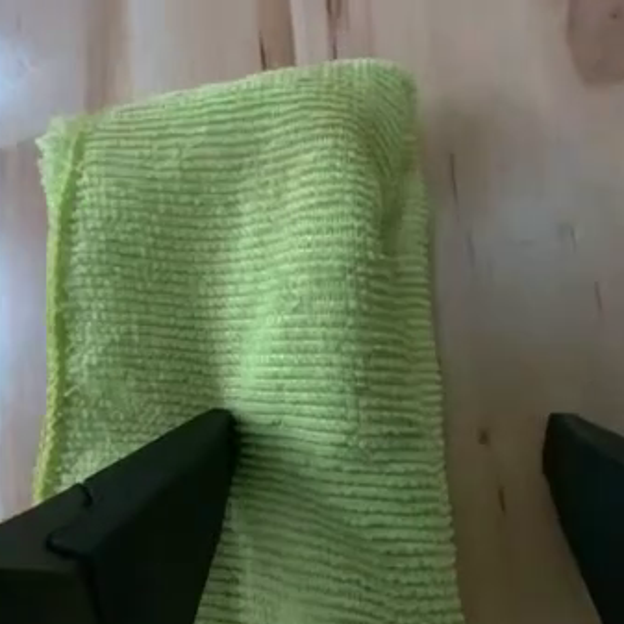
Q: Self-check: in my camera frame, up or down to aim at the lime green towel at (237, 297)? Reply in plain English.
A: Up, toward the lime green towel.
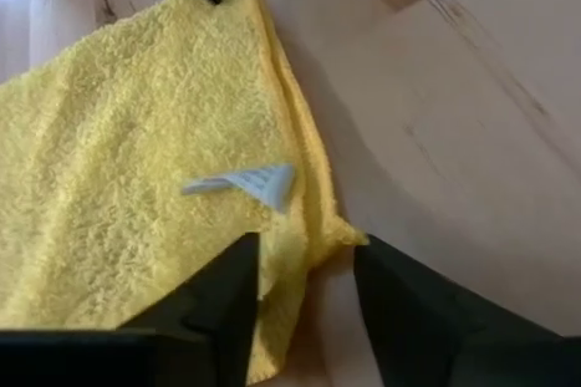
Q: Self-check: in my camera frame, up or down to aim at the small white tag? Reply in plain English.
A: Up, toward the small white tag.
